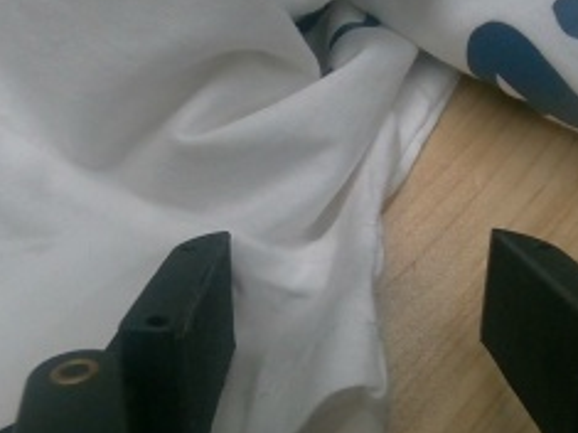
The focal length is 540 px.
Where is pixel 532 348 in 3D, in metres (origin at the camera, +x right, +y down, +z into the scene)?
(0.037, 0.020, 0.079)

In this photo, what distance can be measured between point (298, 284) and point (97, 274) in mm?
45

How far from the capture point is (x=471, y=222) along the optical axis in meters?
0.125

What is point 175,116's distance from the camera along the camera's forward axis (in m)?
0.118

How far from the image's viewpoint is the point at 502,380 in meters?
0.107

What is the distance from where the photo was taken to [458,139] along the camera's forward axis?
138 mm

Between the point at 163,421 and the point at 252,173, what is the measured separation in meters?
0.060

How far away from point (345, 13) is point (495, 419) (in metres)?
0.100

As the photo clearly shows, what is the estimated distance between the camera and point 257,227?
0.349ft

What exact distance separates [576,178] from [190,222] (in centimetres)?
9.7

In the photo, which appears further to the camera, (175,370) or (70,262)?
(70,262)

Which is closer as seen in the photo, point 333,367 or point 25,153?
point 333,367

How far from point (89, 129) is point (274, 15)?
0.047 m

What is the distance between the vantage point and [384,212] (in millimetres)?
126

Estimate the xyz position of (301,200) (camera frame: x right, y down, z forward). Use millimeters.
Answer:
(3, -3, 114)

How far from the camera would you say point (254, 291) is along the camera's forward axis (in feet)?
0.319

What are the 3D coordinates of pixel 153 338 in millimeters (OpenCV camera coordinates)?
(-16, 15, 64)

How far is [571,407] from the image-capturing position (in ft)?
0.226

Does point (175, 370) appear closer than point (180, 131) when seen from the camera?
Yes

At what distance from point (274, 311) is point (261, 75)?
53 mm

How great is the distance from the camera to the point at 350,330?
0.273 feet
